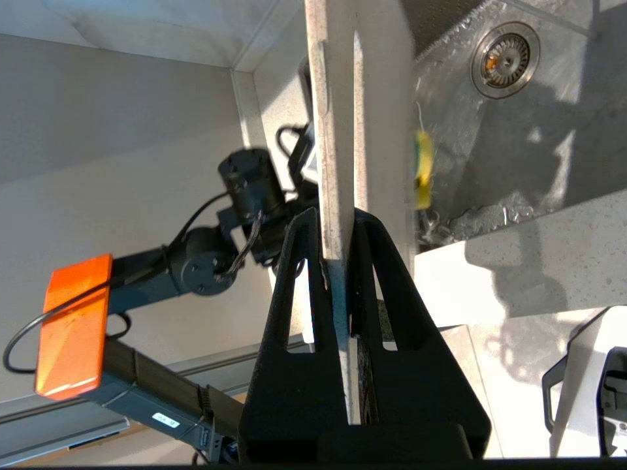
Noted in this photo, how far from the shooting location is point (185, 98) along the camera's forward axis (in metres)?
0.841

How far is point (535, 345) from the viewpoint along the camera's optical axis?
4.343 ft

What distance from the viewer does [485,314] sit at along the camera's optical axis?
48.8cm

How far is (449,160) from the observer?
2.578 ft

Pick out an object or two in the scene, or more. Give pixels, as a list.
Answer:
- board (356,117)
- sponge (424,166)

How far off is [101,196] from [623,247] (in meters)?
0.724

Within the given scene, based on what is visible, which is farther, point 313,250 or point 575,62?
point 575,62

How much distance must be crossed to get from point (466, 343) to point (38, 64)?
1490 mm

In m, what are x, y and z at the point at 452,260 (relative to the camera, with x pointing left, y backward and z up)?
(-0.169, -0.524, -0.031)

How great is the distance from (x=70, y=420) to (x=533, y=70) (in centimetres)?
87.0

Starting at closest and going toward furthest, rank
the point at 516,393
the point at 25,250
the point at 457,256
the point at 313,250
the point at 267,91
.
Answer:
the point at 313,250
the point at 457,256
the point at 25,250
the point at 267,91
the point at 516,393

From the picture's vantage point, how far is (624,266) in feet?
1.239

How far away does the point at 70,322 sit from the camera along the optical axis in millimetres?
396

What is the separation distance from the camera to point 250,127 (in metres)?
0.885

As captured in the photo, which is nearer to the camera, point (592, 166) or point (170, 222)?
point (592, 166)

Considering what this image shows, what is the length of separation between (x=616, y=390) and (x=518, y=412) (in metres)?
0.450

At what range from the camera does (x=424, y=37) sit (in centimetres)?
74.7

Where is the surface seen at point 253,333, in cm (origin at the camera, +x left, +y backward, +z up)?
(11.7, -80.5, -19.0)
